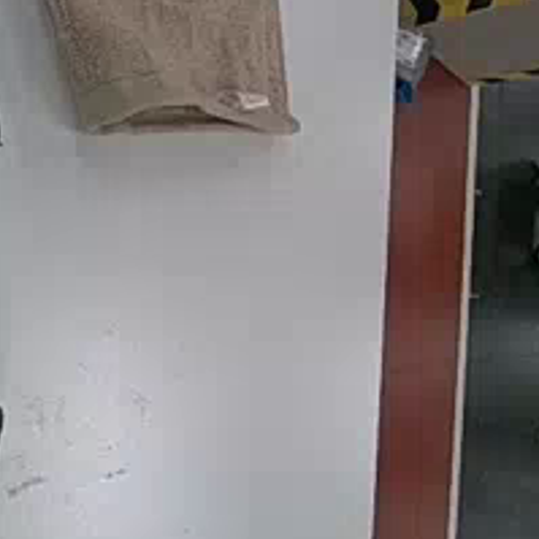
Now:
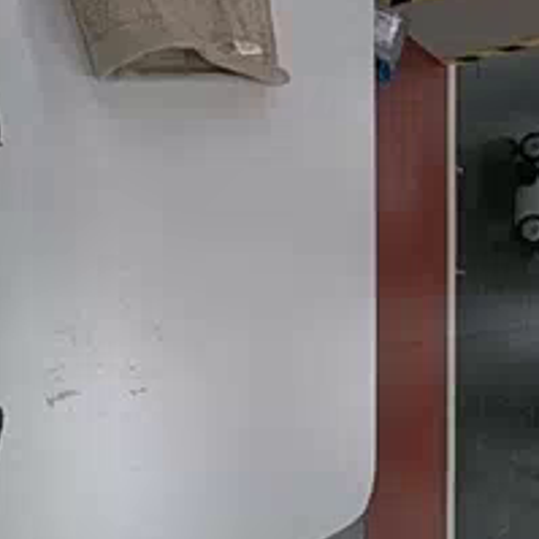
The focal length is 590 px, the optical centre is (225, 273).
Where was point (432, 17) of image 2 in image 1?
[460, 40]
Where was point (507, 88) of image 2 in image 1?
[531, 110]
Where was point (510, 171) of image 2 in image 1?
[530, 196]
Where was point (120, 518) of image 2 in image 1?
out of view
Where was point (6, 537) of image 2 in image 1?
out of view
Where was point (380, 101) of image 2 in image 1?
[400, 120]
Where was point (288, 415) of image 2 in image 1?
[281, 487]
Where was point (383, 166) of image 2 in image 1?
[400, 186]
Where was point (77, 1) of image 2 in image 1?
[64, 51]
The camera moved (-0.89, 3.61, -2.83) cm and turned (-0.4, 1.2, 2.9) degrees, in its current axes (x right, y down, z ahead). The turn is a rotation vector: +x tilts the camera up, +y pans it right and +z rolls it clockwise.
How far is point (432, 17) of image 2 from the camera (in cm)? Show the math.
In image 1: (460, 40)
Lens distortion: small
With the camera's turn undone = (460, 40) rotated by (0.4, -1.2, -2.9) degrees = (434, 26)
Parallax in y = 26 − 17 = 9 px, too small to triangulate
Estimated depth ≈ 234.4 cm
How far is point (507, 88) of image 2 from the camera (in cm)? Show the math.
In image 1: (531, 110)
Lens distortion: small
With the camera's turn undone = (531, 110) rotated by (0.4, -1.2, -2.9) degrees = (507, 92)
Parallax in y = 92 − 88 = 4 px, too small to triangulate
Estimated depth ≈ 368.5 cm
